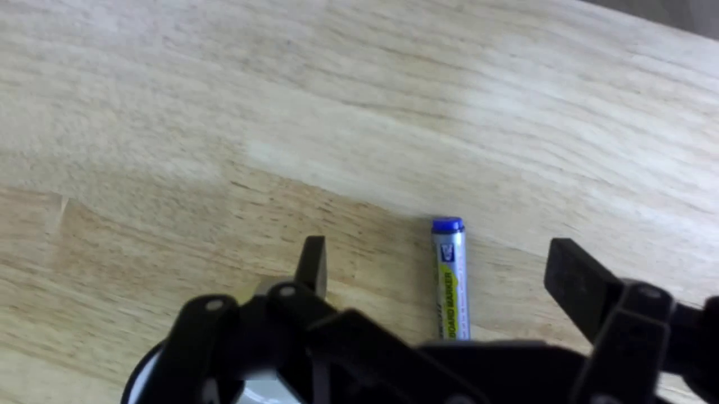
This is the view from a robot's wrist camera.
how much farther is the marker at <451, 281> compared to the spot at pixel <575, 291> approx. 10.0 cm
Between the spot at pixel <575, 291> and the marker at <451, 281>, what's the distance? approx. 10.3 cm
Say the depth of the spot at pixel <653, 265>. approx. 23.8 cm
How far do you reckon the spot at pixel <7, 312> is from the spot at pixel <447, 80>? approx. 31.4 cm
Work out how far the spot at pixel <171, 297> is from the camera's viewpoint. approx. 25.9 cm
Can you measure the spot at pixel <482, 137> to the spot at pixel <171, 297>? approx. 21.3 cm
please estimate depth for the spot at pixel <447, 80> approx. 23.2 cm
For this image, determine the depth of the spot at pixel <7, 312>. approx. 26.8 cm
